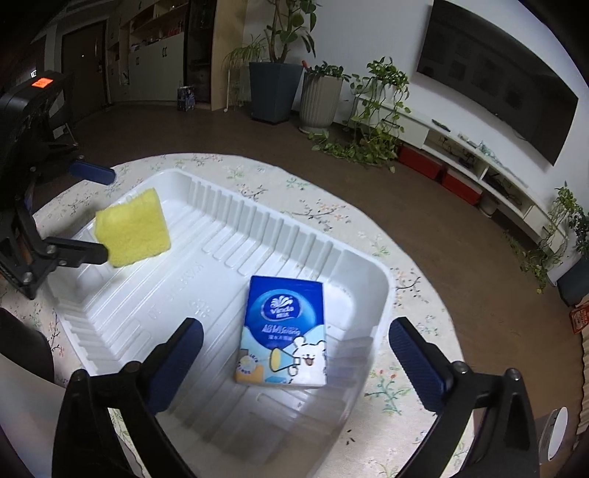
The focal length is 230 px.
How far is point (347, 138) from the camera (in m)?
1.495
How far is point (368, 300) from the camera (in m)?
0.166
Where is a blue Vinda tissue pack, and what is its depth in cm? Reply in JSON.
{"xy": [285, 332], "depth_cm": 12.9}
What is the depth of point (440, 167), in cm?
130.1
